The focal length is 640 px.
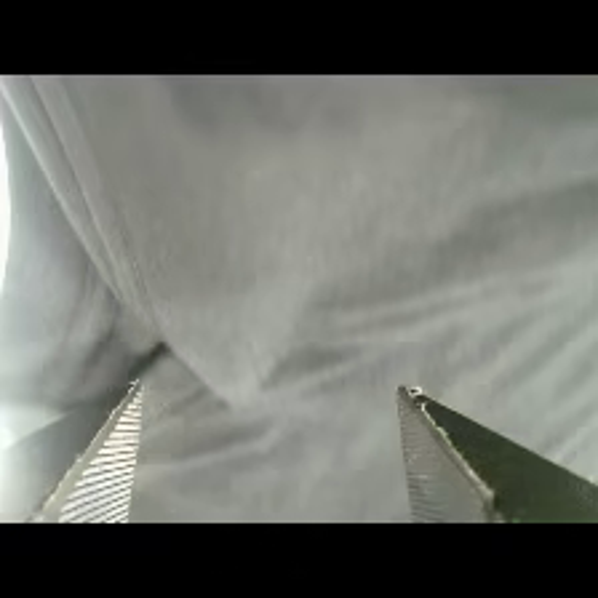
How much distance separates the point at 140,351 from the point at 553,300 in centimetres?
16.8

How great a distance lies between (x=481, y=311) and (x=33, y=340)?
0.541ft

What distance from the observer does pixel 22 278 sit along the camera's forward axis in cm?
18.4

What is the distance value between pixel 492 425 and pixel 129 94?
0.700ft

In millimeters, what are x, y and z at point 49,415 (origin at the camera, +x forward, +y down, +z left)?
(209, 35, 75)

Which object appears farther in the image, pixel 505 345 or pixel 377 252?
pixel 505 345

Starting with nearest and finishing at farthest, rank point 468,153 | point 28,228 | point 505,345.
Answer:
point 28,228 → point 468,153 → point 505,345

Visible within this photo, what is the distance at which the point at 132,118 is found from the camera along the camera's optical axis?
173 mm

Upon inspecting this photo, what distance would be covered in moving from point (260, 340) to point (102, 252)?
0.064 metres

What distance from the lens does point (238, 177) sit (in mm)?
191

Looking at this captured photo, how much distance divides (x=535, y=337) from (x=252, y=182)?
0.487 ft

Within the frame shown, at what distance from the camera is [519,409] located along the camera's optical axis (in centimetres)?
29.1

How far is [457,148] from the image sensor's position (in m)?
0.212

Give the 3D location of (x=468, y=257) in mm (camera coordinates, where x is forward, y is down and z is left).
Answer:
(237, -19, -70)

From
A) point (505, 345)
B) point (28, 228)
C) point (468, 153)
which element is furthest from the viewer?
point (505, 345)

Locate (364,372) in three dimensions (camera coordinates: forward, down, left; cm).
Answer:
(24.7, 2.4, -3.3)

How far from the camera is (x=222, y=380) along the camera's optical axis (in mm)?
226

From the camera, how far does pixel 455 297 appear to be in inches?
9.61

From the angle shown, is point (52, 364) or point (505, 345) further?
point (505, 345)

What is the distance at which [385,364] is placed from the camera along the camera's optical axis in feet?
0.817

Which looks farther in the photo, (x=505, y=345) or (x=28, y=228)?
(x=505, y=345)

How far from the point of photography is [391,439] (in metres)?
0.271

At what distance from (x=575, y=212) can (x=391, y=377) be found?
3.71 inches
